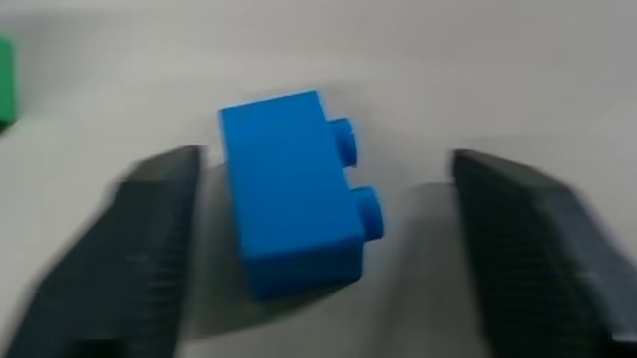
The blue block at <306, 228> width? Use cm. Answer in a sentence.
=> Edge to edge, the blue block at <306, 228> spans 2.0cm.
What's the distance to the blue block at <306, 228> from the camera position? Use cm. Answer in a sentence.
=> The photo places the blue block at <306, 228> at a depth of 9.3cm.
